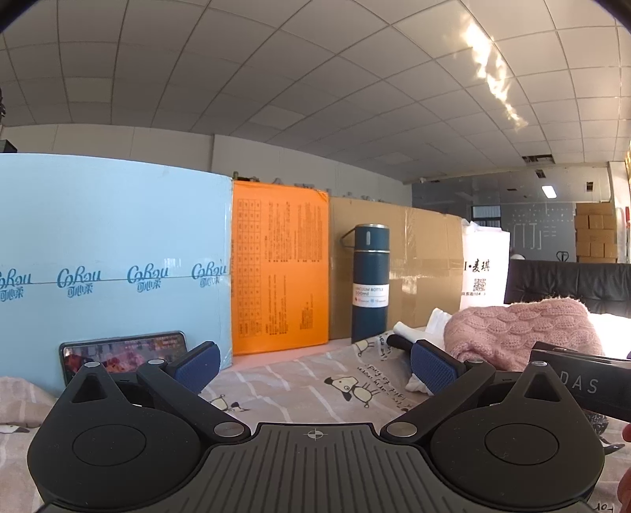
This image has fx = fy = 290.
Where in the image can you see the white bag? [483, 272]
Depth to the phone, please. 25.9 cm
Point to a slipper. not visible
Depth estimate for the cardboard box at [426, 261], please. 63.6 cm
Camera-wise, the spot at [293, 227] or the spot at [504, 250], which is closer? the spot at [293, 227]
Give a pixel on a light blue box, and its distance along the optical axis in cm. [111, 268], 25.9 cm
